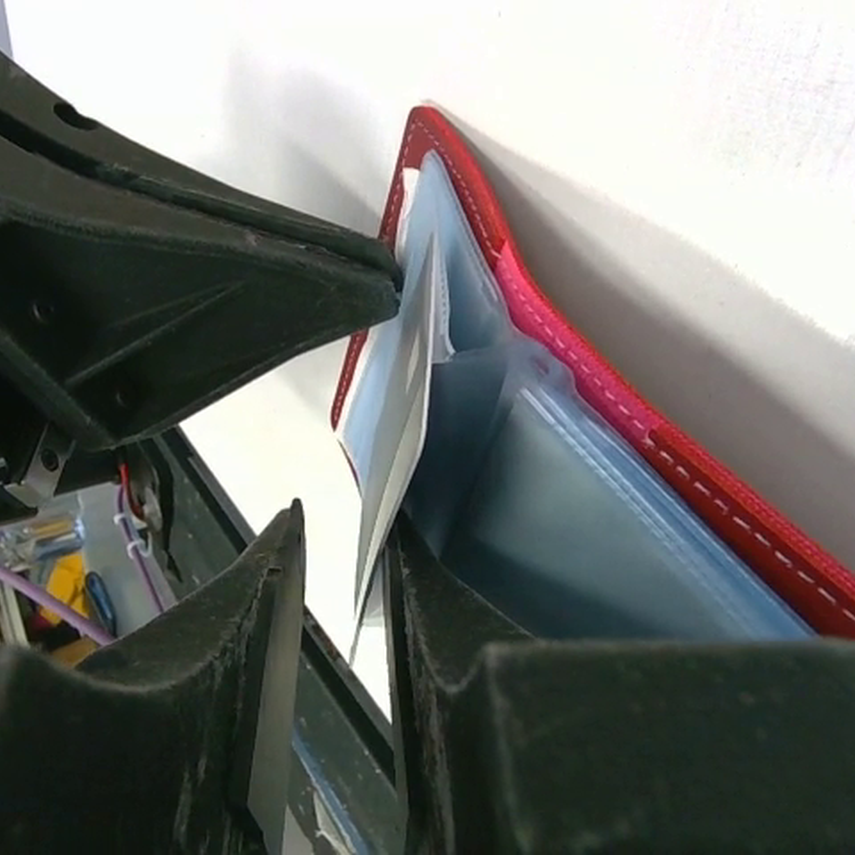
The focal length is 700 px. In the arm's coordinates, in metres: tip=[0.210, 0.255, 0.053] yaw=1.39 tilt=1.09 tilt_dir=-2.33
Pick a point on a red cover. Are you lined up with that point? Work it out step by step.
Red cover: at (820, 588)
Where the gripper would land if lowered vertically: (487, 479)
Offset right in the image ≈ 0.079 m
Offset up in the image ≈ 0.017 m (measured parallel to the ground, though from here the point appears below the landing spot)
Image right, in the arm's axes = (cos(yaw), sin(yaw)) = (cos(1.39), sin(1.39)) = (0.180, 0.984)
Image up, in the arm's axes = (-sin(yaw), cos(yaw)) = (-0.984, 0.180)
Move = offset right × image right + offset up × image up = 0.079 × (0.180, 0.984) + 0.017 × (-0.984, 0.180) = (-0.003, 0.081) m
Target = tip + move = (0.210, 0.255) + (-0.003, 0.081) = (0.207, 0.336) m
Distance to move = √((-0.003)² + 0.081²) = 0.081 m
Lined up (within 0.02 m)? 0.081 ≥ 0.02, so no
